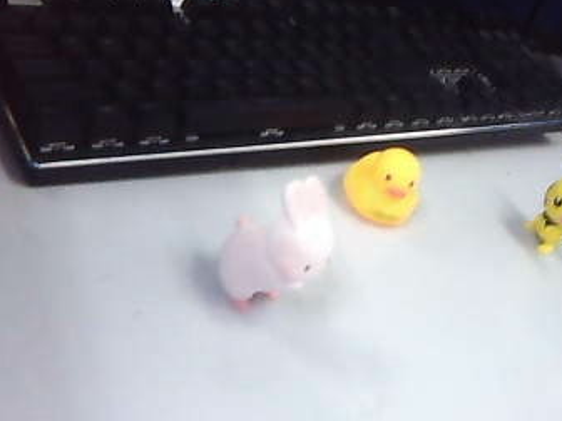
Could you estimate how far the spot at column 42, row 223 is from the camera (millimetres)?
About 364 millimetres
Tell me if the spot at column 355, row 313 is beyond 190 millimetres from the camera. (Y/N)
Y
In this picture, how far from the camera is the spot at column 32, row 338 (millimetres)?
About 312 millimetres
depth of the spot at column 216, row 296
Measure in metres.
About 0.357 metres
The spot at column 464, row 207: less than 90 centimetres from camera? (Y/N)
Y
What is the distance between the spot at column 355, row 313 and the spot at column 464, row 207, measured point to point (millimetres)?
About 149 millimetres
